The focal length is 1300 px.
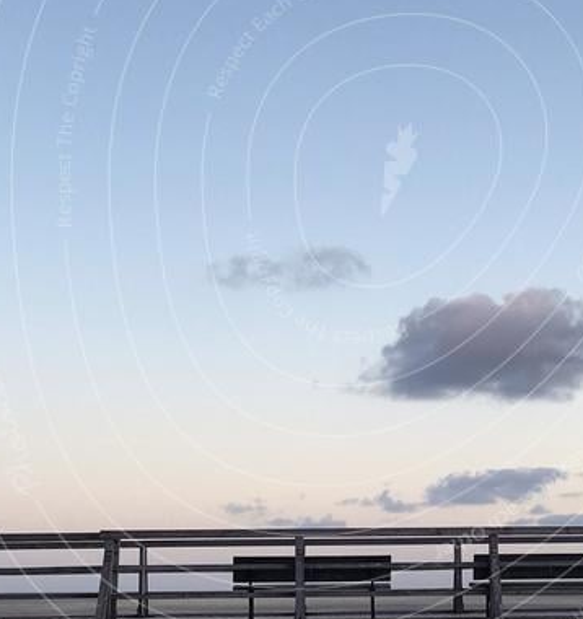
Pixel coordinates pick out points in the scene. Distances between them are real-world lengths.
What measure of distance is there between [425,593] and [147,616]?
354 centimetres

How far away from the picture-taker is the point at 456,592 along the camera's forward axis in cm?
1599

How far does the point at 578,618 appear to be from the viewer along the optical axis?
50.8ft

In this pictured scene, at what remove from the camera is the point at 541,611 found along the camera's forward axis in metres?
15.8

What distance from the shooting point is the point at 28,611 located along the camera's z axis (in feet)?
56.2

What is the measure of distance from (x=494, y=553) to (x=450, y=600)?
42.2 inches

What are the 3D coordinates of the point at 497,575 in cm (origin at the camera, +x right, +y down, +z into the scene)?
(247, 318, 1566)

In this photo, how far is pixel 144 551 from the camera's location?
16.1 m

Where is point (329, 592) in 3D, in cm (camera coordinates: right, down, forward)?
(48, 339, 1591)

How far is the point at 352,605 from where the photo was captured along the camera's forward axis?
18735mm

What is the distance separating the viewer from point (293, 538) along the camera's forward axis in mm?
15940

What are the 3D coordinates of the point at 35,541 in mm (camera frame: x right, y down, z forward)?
(-3053, 2772, 16165)

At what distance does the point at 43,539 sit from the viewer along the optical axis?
16188 mm

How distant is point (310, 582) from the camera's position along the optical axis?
16146 mm
